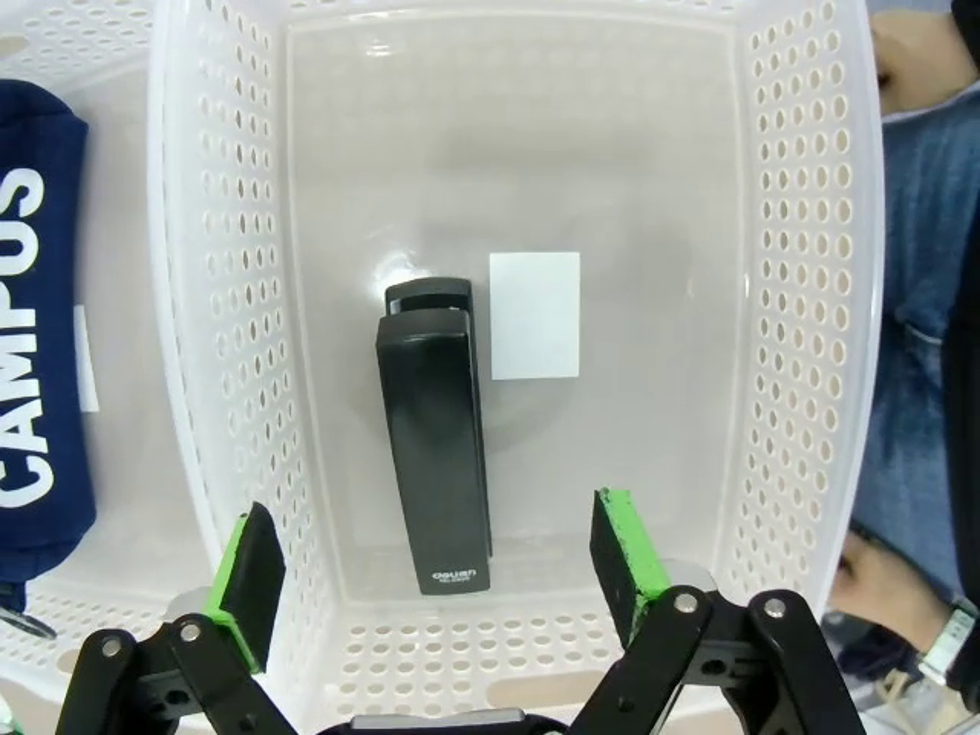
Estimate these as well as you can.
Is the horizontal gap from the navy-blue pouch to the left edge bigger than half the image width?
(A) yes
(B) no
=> (B)
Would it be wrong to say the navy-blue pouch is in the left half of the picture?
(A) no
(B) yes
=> (A)
